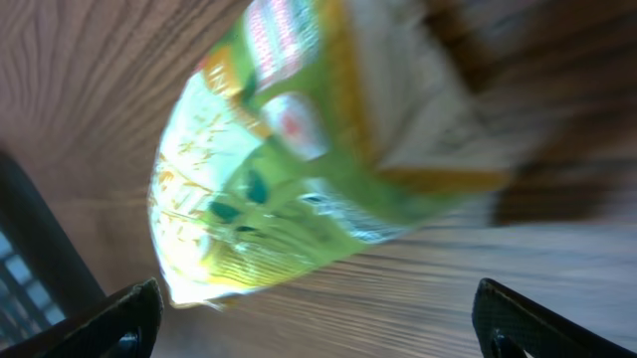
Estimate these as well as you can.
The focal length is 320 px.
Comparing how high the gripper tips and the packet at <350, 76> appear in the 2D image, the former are lower.
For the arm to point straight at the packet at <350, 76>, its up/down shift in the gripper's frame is 61 mm up.
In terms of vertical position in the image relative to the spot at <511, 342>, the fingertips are further up.
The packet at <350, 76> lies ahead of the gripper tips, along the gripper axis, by 9 mm.
